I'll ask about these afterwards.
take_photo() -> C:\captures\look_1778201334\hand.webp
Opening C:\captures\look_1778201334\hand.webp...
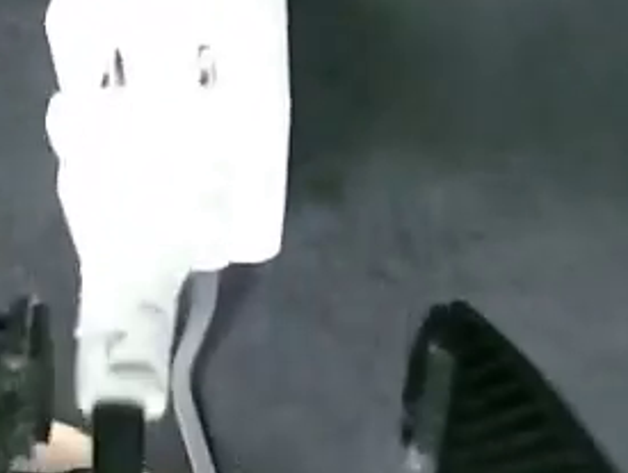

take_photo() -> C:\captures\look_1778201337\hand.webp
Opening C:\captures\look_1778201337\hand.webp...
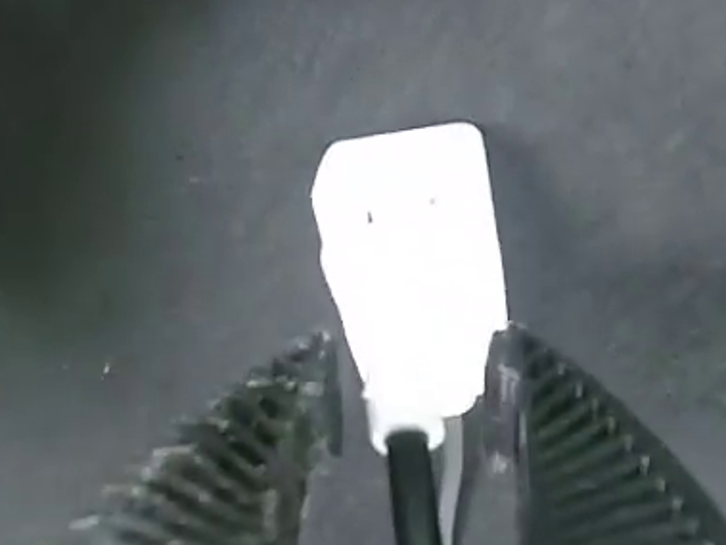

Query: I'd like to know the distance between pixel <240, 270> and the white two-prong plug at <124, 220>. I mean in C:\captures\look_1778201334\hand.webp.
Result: about 6.8 cm
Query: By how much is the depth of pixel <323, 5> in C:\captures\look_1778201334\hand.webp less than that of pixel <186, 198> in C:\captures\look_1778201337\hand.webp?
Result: 2.4 cm
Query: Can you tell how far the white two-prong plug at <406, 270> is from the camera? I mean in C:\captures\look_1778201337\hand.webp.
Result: about 13.5 cm
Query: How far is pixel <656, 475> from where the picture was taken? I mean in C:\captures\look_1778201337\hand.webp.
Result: about 10.0 cm
